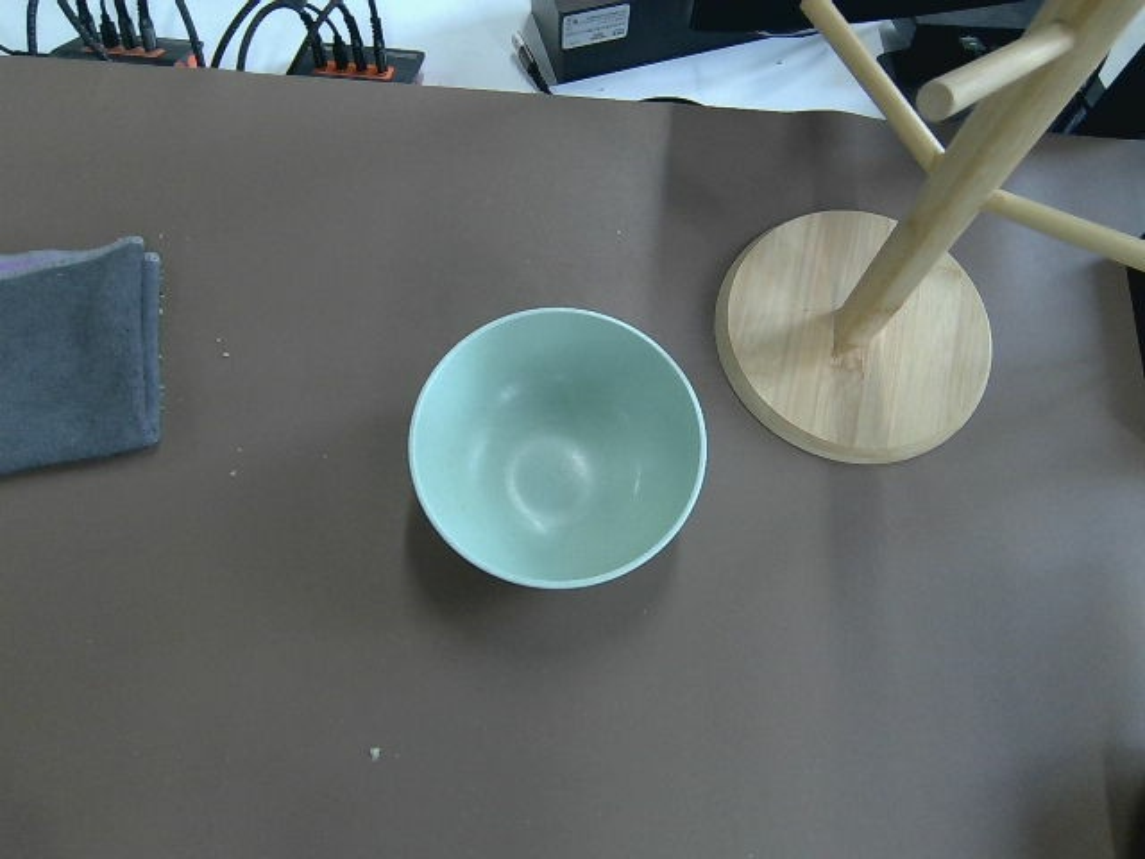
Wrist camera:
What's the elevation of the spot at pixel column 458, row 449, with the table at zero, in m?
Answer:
0.029 m
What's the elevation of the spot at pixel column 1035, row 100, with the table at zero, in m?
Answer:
0.193 m
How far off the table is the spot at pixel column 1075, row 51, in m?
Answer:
0.216 m
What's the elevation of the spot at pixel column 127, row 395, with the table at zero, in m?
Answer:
0.018 m
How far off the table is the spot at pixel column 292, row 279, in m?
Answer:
0.000 m
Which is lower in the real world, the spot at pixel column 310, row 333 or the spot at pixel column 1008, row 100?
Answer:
the spot at pixel column 310, row 333
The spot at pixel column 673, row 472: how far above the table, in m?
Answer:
0.042 m
